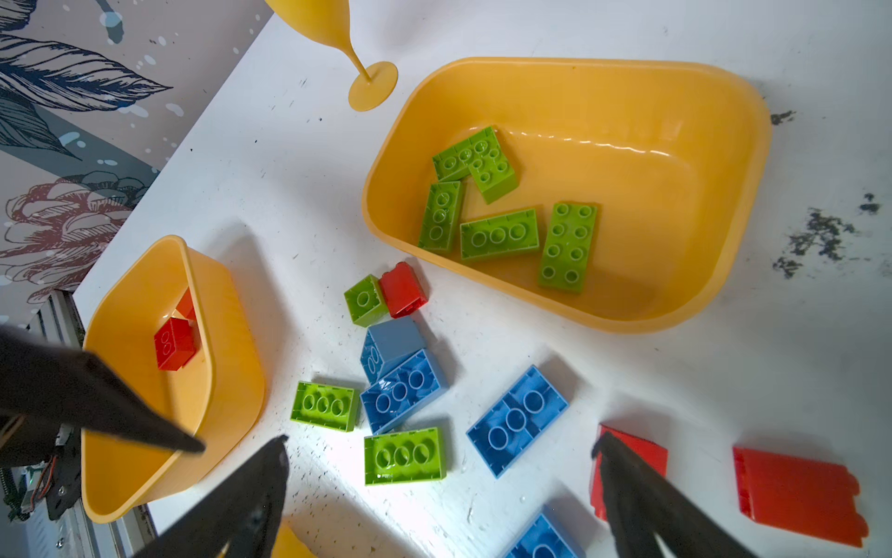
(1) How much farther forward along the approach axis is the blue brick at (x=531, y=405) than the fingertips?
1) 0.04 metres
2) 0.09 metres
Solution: 2
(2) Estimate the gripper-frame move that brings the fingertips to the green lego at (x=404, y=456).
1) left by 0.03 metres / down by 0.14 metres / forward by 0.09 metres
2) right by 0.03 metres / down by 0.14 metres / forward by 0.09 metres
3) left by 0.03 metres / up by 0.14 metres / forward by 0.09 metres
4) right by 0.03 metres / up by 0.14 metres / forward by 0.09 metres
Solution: 1
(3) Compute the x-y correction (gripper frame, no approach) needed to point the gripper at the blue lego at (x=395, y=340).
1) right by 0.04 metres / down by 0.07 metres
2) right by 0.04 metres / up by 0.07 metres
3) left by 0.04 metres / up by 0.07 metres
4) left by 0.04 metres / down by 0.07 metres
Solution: 4
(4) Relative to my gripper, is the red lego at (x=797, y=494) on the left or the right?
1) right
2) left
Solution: 1
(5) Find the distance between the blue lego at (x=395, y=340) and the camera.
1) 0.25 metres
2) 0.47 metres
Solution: 1
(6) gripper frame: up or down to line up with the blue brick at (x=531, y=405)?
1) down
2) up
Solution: 1
